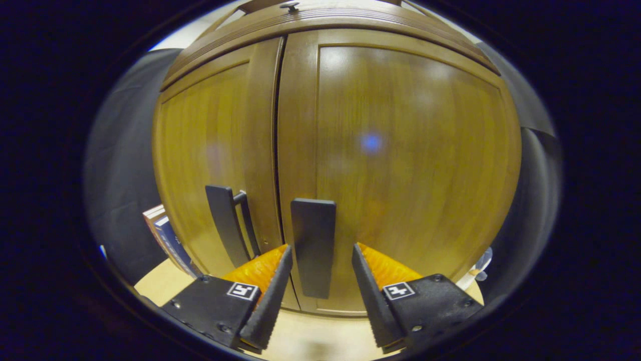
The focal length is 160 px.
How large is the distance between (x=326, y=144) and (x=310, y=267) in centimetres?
14.1

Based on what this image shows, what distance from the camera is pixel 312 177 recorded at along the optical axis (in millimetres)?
134

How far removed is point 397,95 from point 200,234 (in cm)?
33.5

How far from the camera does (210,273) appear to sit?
26.2cm

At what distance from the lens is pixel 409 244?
0.453ft

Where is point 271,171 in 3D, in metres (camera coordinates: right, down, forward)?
(-0.045, -0.013, 0.140)

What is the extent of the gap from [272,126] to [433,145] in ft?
0.455

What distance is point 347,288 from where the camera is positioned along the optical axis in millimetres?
178

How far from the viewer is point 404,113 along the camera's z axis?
10.1cm

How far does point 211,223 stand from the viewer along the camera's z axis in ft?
0.601

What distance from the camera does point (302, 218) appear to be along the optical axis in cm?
13.1

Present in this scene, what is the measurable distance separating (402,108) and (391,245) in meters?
0.145

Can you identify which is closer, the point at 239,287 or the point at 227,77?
the point at 239,287

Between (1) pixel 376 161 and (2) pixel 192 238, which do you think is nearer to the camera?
(1) pixel 376 161

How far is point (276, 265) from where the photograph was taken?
11.0cm

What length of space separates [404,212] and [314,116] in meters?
0.121

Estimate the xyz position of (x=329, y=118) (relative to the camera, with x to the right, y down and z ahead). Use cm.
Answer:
(0.7, -5.8, 11.5)

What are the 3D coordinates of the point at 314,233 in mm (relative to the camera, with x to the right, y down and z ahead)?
(-6, 49, 134)

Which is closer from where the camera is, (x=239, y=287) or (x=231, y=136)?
(x=239, y=287)

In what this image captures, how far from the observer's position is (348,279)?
17.0 cm

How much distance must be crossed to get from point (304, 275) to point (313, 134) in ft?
0.552

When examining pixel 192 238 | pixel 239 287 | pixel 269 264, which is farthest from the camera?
pixel 192 238

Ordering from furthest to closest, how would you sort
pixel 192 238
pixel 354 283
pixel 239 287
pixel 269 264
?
pixel 192 238
pixel 354 283
pixel 269 264
pixel 239 287
